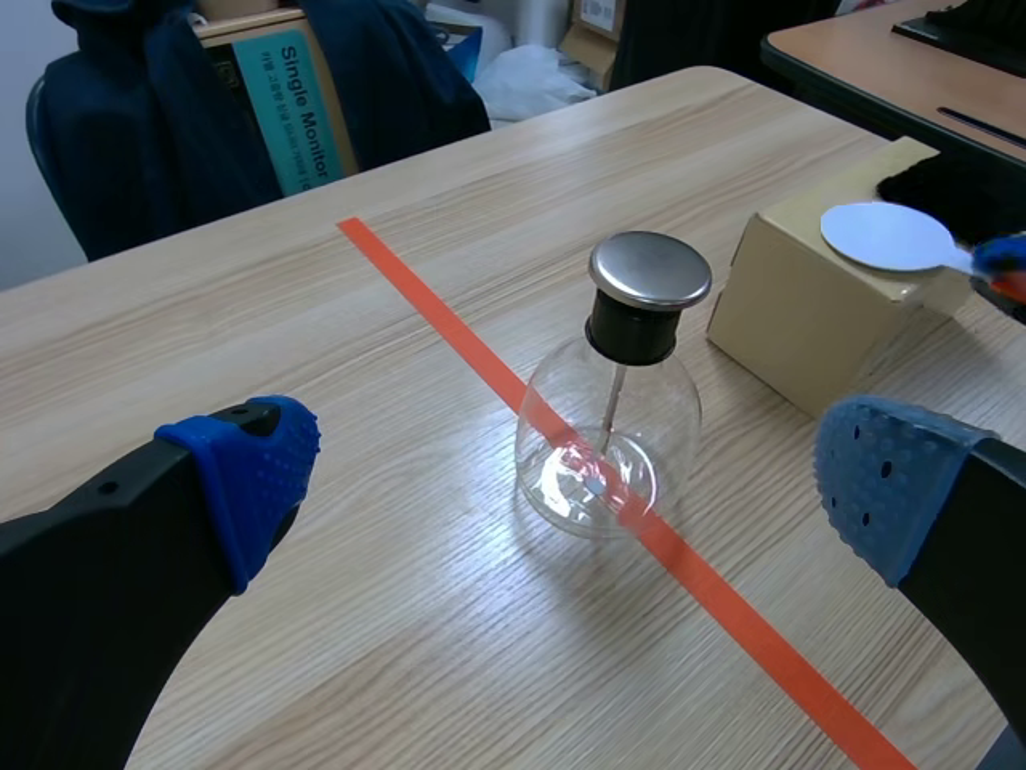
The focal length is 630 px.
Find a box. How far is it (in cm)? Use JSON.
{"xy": [265, 55], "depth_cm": 54.1}
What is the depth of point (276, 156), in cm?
58.7
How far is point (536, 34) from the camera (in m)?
2.205
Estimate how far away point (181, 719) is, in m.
0.279
